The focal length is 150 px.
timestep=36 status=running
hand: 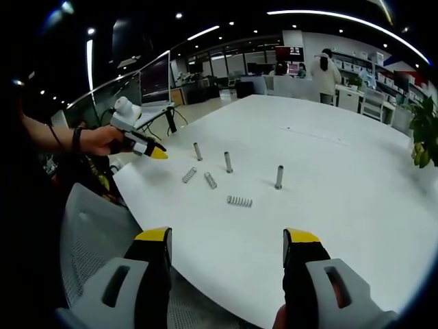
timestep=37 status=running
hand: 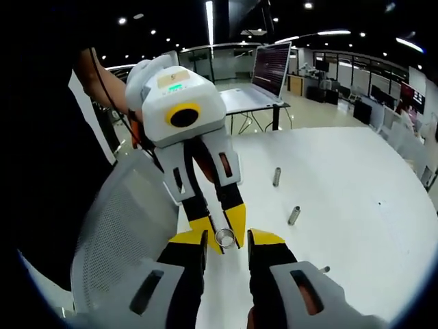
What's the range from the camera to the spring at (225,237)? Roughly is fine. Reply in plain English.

In this image, the depth of the spring at (225,237) is roughly 5 inches.

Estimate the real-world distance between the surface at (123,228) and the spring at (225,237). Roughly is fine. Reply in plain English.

distance from the surface at (123,228) to the spring at (225,237) is roughly 9 inches

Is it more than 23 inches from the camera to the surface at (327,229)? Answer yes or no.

No

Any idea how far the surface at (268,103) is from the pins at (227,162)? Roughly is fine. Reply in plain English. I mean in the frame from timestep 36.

The Euclidean distance from the surface at (268,103) to the pins at (227,162) measures 29 inches.

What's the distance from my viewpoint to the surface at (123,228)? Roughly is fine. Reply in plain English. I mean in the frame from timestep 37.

The z-distance from the camera to the surface at (123,228) is 9 inches.

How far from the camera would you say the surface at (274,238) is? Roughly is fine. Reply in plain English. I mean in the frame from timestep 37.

Measured from the camera, the surface at (274,238) is 4 inches away.

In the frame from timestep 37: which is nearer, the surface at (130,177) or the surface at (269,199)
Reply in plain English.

Of the surface at (130,177) and the surface at (269,199), the one in front from the camera's view is the surface at (130,177).

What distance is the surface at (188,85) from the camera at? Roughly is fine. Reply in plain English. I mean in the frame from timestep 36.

In camera coordinates, the surface at (188,85) has a depth of 174 inches.

